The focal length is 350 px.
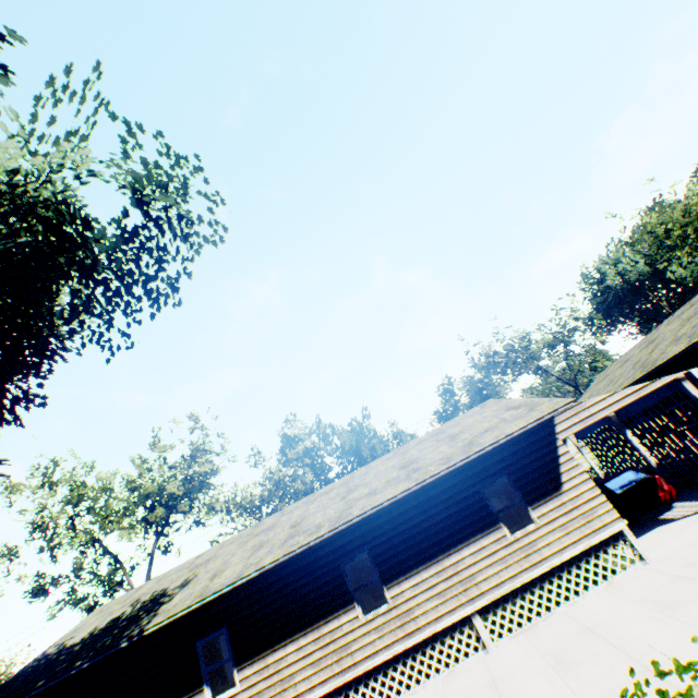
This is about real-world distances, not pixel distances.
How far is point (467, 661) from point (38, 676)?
1299cm

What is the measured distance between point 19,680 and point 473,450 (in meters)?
16.7

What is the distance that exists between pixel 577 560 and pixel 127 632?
13.6 meters

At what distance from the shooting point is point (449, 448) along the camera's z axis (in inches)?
480

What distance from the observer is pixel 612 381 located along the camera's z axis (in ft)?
71.6

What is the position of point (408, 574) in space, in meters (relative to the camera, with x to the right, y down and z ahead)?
(1.80, 6.81, 10.55)

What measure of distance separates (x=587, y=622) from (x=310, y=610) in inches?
291

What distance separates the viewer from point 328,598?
1067 cm

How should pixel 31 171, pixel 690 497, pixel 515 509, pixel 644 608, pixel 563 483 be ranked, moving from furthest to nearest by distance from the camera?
pixel 515 509 > pixel 690 497 > pixel 563 483 > pixel 31 171 > pixel 644 608

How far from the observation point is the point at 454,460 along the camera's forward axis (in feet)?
34.9

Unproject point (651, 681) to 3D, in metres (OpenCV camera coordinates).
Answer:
(4.90, 5.37, 5.65)

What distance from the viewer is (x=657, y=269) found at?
2970 inches

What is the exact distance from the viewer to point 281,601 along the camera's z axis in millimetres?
10859

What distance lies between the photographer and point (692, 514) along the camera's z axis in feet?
37.3

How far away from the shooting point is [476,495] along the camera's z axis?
11.1m

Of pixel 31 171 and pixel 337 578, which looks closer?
pixel 31 171

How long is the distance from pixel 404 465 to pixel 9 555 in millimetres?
28590

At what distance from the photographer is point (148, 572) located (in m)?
26.7

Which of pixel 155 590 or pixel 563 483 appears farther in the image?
pixel 155 590

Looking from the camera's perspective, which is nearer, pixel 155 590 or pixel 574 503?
pixel 574 503

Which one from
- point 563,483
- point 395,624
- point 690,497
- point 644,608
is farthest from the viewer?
point 690,497

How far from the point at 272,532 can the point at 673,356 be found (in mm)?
17863

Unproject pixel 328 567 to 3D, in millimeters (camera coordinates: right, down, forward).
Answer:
(-637, 6902, 11016)
